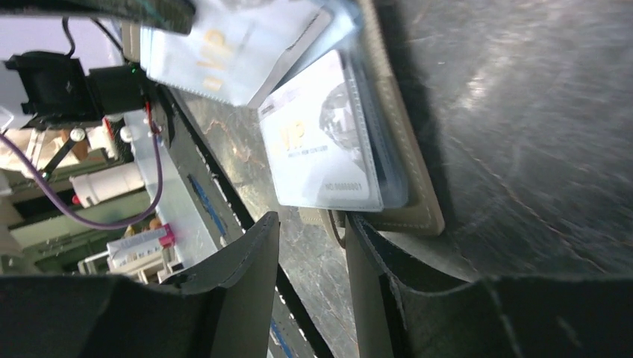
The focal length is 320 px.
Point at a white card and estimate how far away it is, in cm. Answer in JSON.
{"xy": [310, 123], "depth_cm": 13.8}
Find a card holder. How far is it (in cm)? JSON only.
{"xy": [414, 219], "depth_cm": 12.1}
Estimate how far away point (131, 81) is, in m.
0.425
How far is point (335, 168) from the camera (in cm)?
13.3
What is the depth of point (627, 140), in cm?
7.1
